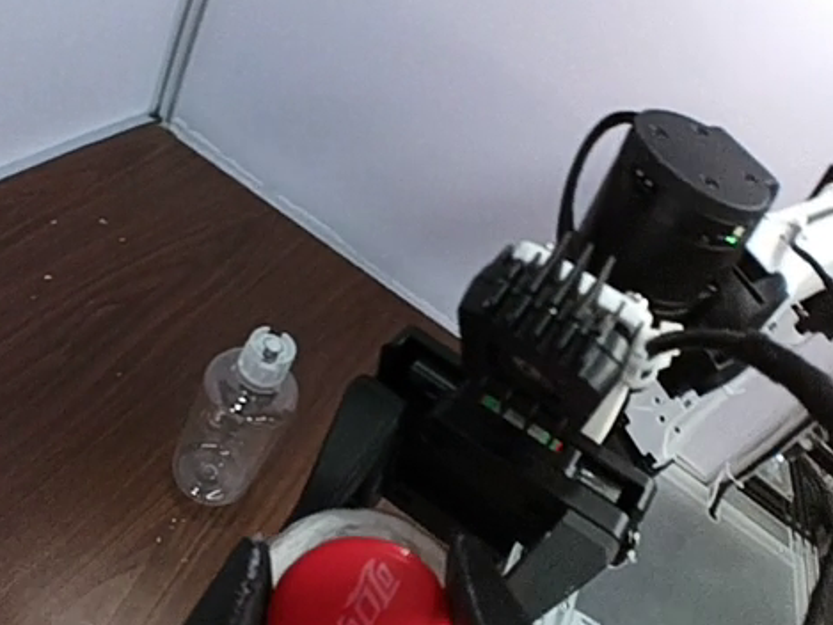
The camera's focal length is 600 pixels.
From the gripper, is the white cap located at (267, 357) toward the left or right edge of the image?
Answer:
Left.
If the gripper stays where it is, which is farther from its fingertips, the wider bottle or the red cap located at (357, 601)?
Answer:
The wider bottle.
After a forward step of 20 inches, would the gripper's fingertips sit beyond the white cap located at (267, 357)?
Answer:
Yes.
